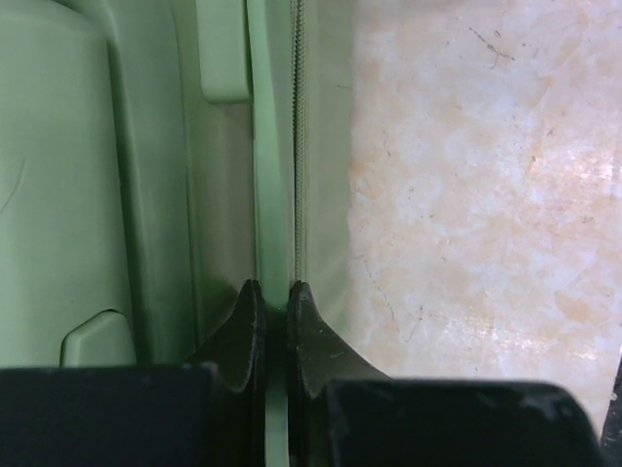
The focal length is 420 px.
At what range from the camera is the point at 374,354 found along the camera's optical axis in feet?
0.27

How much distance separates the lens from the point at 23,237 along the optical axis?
0.08 m

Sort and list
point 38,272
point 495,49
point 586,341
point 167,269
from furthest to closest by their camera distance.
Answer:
point 586,341
point 495,49
point 167,269
point 38,272

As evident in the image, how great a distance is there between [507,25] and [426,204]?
11.4 cm

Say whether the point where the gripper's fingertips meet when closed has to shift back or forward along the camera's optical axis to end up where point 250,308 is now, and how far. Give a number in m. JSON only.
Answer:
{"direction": "back", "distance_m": 0.035}

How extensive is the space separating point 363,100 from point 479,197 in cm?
9.9

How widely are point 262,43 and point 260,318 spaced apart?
74 millimetres

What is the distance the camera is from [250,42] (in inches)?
4.38

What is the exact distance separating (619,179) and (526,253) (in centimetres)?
6.4

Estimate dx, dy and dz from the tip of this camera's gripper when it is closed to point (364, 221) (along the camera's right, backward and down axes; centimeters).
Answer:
(5.0, -15.9, -2.8)

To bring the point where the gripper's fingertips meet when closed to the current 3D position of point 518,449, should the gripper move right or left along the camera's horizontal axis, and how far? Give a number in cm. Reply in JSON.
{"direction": "right", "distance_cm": 2.6}

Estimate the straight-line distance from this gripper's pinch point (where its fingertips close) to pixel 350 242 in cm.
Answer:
17.2

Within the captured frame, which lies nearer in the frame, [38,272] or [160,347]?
[38,272]

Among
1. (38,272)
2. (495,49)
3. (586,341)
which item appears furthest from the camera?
(586,341)

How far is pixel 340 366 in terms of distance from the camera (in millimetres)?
76

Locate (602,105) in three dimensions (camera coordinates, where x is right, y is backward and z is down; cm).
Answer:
(16.2, -24.5, -7.1)

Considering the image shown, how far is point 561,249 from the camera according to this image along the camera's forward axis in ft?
0.88

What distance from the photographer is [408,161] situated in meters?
0.29

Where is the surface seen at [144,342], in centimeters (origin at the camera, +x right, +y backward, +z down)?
(-4.5, -10.9, 2.9)

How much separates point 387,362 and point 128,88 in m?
0.08

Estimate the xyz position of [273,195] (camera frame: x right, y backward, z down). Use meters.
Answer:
(-0.011, -0.120, -0.011)

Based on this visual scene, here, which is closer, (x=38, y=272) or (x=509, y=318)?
(x=38, y=272)

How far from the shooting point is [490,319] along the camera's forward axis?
0.29 metres

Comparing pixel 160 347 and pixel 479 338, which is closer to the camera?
pixel 160 347

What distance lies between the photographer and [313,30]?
0.27 metres

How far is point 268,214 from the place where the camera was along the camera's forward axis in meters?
0.12

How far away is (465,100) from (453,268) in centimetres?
10.9
